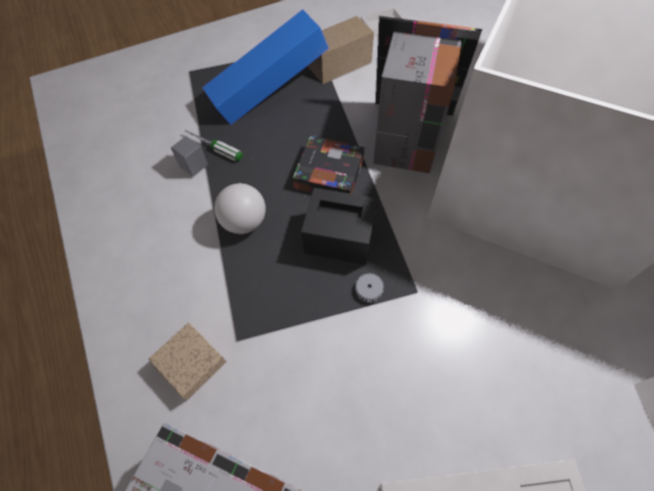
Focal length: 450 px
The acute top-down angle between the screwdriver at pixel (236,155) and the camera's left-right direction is 31°.
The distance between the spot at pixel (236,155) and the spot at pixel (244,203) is 132 mm.
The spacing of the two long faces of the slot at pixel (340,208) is 17 mm.
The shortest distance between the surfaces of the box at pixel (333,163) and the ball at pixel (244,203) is 55 mm.
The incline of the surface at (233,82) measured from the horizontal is 19°.
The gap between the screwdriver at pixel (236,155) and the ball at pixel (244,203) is 77 mm.
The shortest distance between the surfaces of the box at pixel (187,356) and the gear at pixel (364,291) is 178 mm.
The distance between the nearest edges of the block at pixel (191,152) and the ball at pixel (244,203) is 83 mm.
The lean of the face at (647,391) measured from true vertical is 0°.
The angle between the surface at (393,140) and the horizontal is 90°.
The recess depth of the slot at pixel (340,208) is 12 mm.
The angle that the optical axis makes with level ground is 61°.
